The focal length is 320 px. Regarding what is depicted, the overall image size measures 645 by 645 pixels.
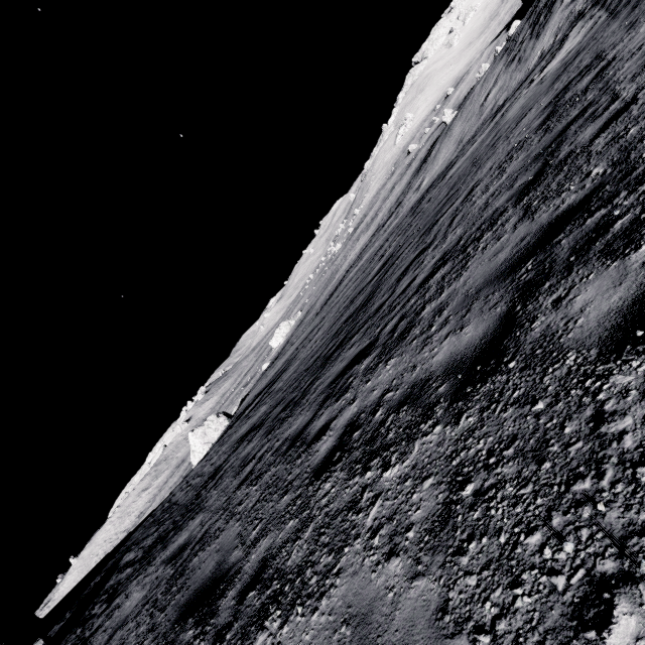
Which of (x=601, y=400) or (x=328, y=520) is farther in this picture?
(x=328, y=520)

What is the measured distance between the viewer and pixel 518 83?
1959 cm

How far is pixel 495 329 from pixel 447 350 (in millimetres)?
584

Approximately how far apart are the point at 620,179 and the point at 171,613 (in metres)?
7.44

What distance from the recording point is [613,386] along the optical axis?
5.12 ft

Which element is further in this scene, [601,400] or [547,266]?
[547,266]

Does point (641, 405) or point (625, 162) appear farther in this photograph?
point (625, 162)

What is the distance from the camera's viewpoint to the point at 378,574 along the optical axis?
1.93 meters

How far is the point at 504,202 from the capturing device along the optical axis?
5.70 meters

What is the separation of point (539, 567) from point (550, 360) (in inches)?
47.3

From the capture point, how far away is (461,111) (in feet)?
106

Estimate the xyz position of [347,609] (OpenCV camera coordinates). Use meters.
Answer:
(0.15, 1.72, 1.94)

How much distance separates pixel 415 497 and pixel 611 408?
1239 mm

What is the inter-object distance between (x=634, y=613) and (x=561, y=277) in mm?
2247

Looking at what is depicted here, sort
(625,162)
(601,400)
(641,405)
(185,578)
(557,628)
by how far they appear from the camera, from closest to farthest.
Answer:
(557,628) < (641,405) < (601,400) < (625,162) < (185,578)

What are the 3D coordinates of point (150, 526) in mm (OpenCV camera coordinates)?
(-7559, 8978, 14188)

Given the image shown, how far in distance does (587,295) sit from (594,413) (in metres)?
1.02

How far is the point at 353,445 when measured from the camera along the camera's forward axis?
359cm

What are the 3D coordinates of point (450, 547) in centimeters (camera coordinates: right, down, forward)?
(66, 116, 166)

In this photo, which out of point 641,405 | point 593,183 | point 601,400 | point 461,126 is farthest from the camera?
point 461,126

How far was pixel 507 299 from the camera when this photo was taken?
121 inches

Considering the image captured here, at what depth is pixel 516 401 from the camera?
2.02m

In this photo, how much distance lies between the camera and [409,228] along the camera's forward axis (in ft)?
52.3
